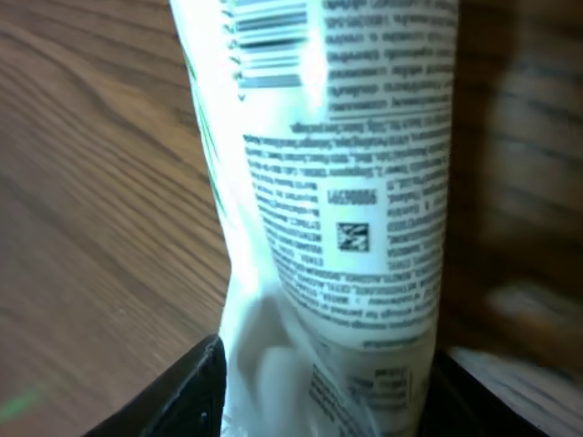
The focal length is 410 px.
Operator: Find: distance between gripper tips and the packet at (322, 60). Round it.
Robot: 3in, roughly.
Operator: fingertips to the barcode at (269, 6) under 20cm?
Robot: yes
